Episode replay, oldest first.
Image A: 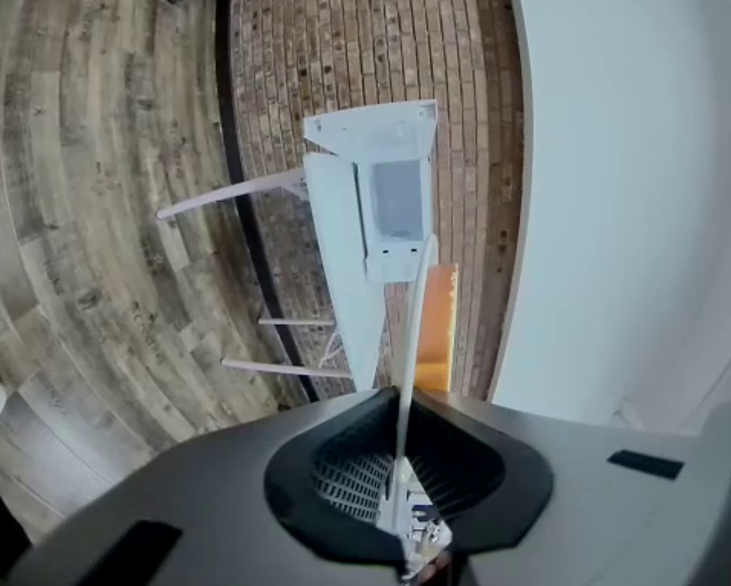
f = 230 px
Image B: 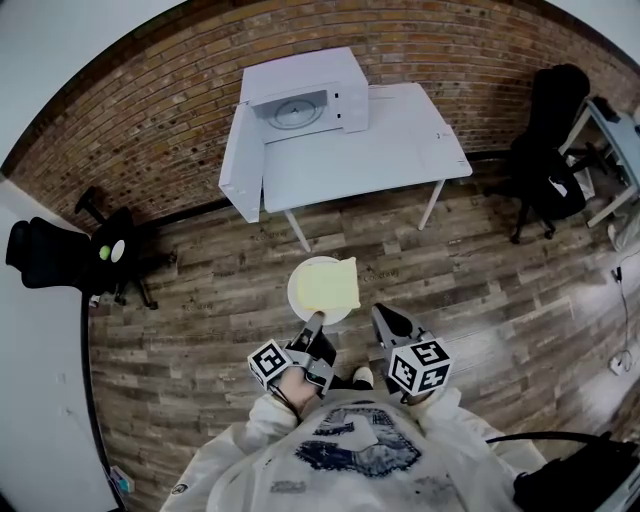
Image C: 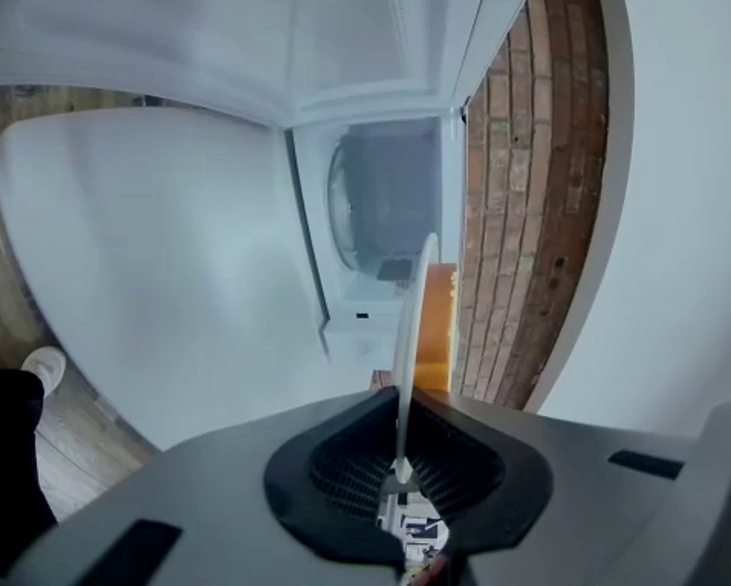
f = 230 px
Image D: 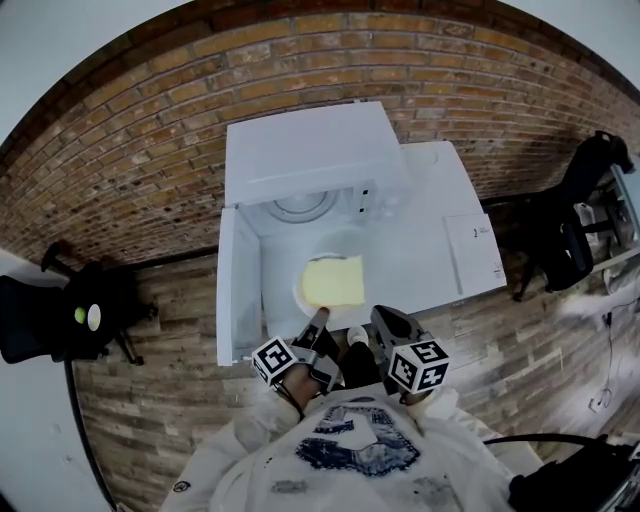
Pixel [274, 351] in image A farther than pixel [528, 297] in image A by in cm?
48.5 cm
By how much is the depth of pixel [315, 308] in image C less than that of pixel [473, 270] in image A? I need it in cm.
65.5 cm
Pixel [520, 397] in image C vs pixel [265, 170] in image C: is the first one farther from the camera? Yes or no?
yes
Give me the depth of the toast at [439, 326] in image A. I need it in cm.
10.3 cm
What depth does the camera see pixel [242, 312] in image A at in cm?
118.9 cm
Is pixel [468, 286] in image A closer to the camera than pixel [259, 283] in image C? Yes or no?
no
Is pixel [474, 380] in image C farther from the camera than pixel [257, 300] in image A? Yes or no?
no
